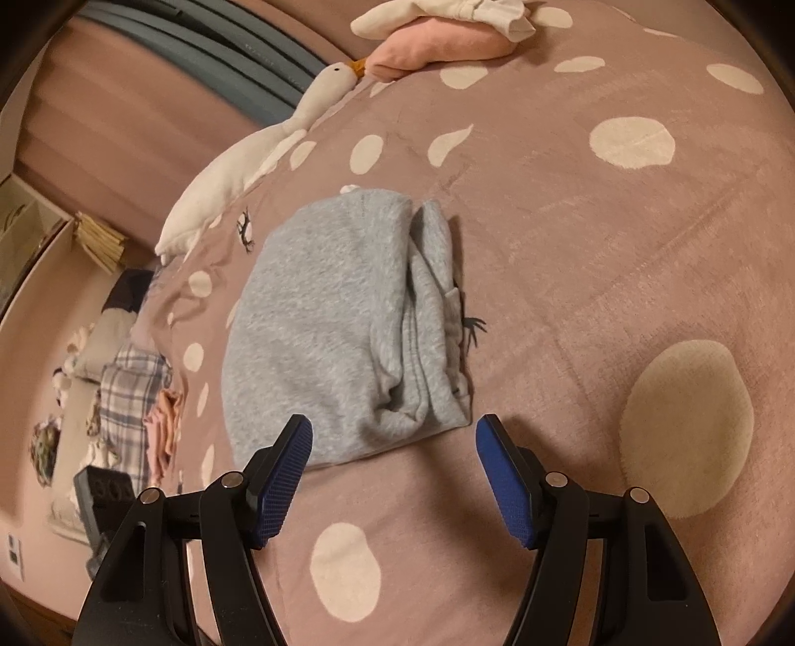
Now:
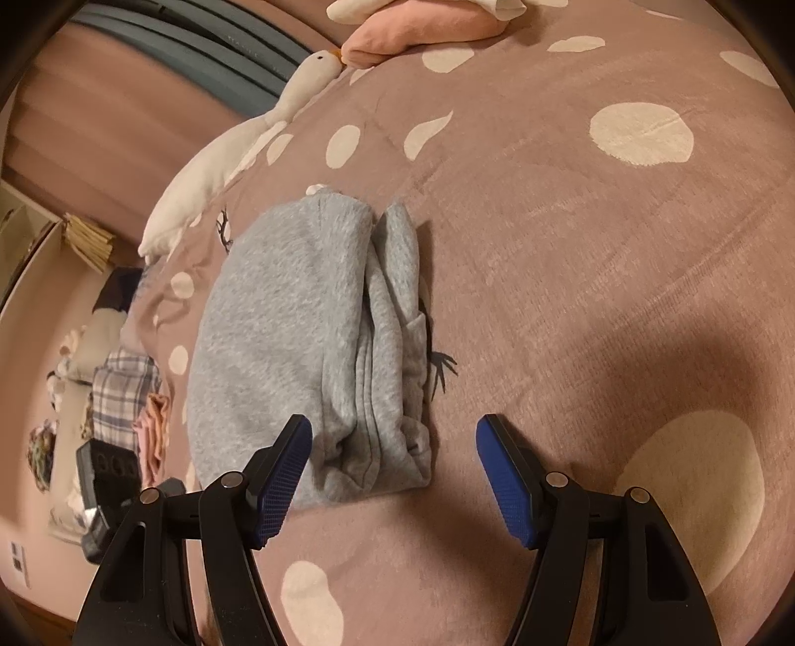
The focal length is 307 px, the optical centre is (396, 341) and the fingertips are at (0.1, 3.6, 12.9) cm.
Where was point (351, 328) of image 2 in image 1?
[398, 296]
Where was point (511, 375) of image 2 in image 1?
[532, 326]
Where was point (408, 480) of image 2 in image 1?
[453, 419]
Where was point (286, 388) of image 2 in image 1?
[335, 351]
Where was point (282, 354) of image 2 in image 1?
[327, 325]
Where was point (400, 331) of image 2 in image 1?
[441, 297]
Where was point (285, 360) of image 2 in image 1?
[331, 329]
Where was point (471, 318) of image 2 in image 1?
[498, 289]
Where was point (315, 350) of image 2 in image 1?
[361, 319]
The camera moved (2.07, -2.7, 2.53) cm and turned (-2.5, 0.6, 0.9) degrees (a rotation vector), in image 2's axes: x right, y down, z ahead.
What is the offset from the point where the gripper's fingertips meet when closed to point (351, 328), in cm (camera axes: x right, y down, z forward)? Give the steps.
In image 1: (398, 296)
Lens distortion: small
Without the rotation = (398, 296) rotated by (2.5, -0.6, -0.9) degrees = (394, 282)
Shift in y = 282 - 328 = -46 px
Pixels from centre = 282 - 341 = -59 px
Depth = (focal length × move down - pixels from centre × move ahead) / shift = (307 × (-2.7) - (-59) × 2.53) / (-46) = (-828.9 - (-149.27)) / (-46) = -679.63 / (-46) = 14.8 cm
Right of the camera = (x - centre x) × depth / focal length = (351 - 396) × 14.8 / 307 = -2.2 cm
Down from the camera = (y - centre y) × depth / focal length = (328 - 341) × 14.8 / 307 = -0.6 cm
From the fingertips = (right, down, depth) - fingertips = (-2.2, -0.6, 14.8) - (0.1, 3.6, 12.9) = (-2.3, -4.2, 1.9) cm
If I closed now, would that point be between the fingertips? no
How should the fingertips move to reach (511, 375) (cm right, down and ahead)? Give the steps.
In image 1: (532, 326)
Lens distortion: small
Without the rotation = (532, 326) rotated by (2.5, -0.6, -0.9) degrees = (528, 311)
Shift in y = 311 - 375 = -64 px
Pixels from centre = 311 - 341 = -30 px
Depth = (focal length × move down - pixels from centre × move ahead) / shift = (307 × (-2.7) - (-30) × 2.53) / (-64) = (-828.9 - (-75.9)) / (-64) = -753 / (-64) = 11.8 cm
Right of the camera ≈ 4.6 cm
Down from the camera ≈ 1.4 cm
From the fingertips = (right, down, depth) - fingertips = (4.6, 1.4, 11.8) - (0.1, 3.6, 12.9) = (4.5, -2.2, -1.1) cm
If I closed now, would that point be between the fingertips? no
